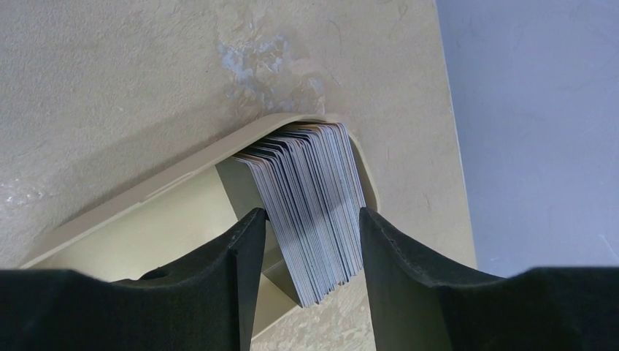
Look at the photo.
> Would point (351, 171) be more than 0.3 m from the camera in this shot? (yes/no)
No.
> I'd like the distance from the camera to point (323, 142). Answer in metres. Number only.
0.153
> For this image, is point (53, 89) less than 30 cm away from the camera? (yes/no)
Yes.
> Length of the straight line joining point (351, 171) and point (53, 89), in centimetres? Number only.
14.8
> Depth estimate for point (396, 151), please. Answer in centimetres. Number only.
24.7
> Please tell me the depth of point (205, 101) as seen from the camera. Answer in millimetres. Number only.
178
